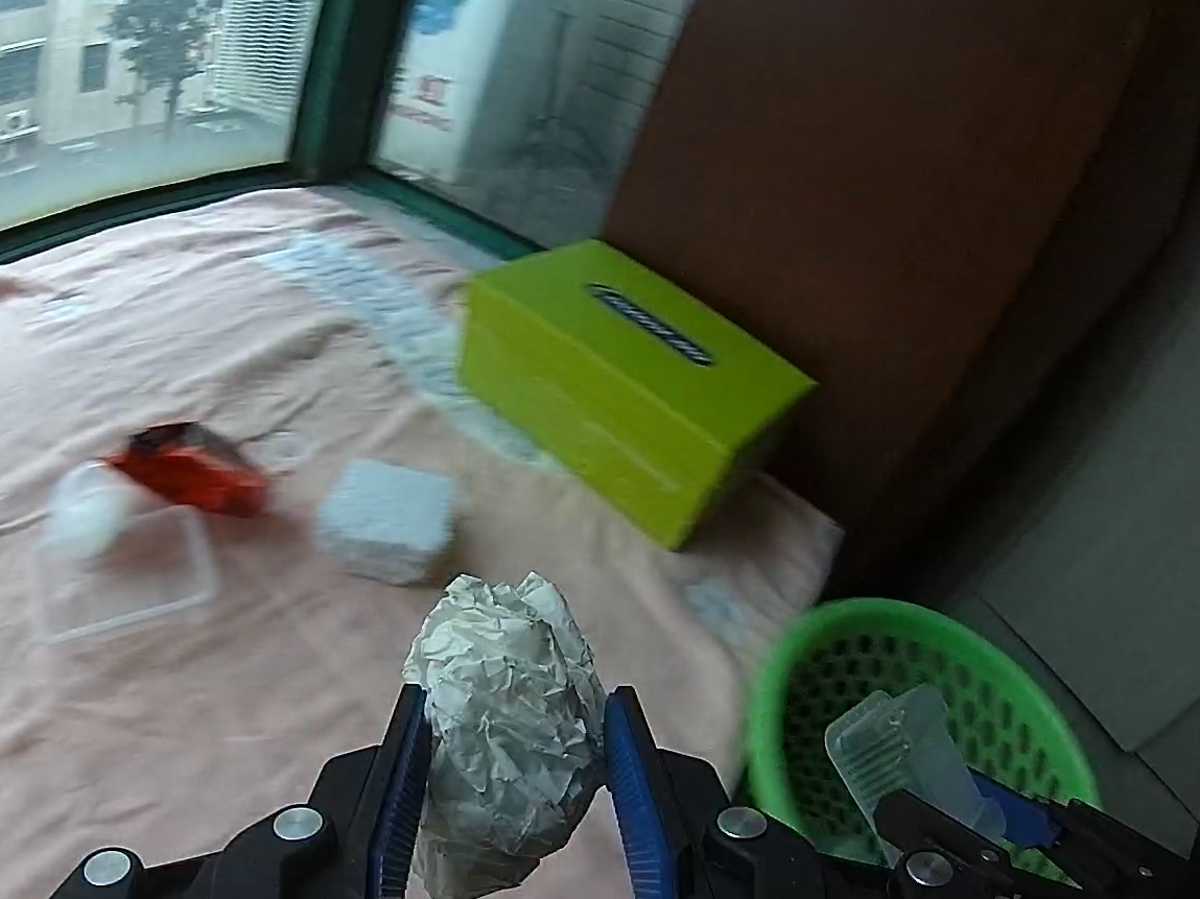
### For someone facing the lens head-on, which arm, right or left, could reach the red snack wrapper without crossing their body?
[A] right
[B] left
A

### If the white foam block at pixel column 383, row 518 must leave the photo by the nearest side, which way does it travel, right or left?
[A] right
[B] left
B

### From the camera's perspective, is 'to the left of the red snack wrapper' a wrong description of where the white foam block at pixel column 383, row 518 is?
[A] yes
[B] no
A

